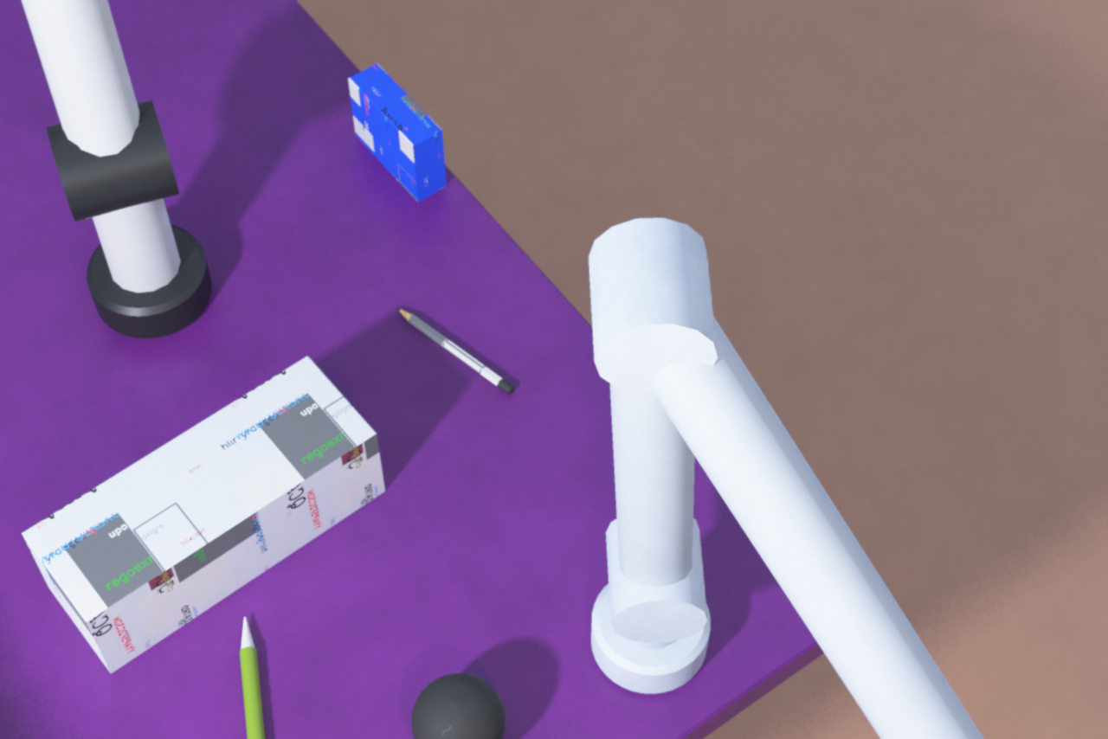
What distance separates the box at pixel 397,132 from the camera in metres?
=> ~1.29 m
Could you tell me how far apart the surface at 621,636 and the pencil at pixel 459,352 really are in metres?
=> ~0.26 m
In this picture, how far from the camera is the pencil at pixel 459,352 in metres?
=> ~1.24 m
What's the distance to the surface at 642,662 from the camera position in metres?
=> ~1.08 m
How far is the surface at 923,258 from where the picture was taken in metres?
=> ~2.37 m
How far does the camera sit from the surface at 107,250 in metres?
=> ~1.21 m
